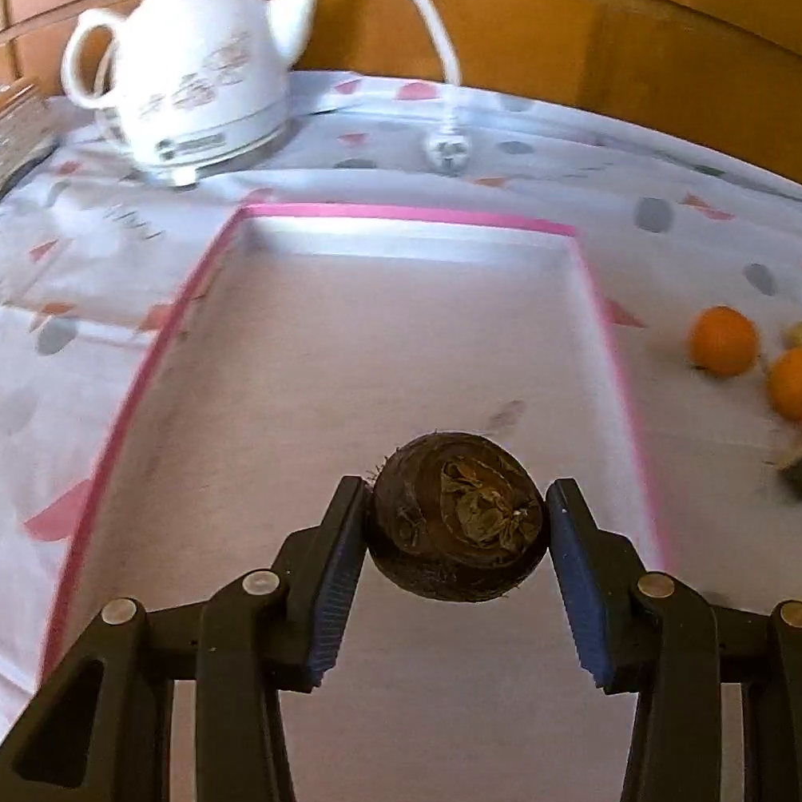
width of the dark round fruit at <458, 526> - 4.1 cm.
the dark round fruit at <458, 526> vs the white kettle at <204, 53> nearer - The dark round fruit.
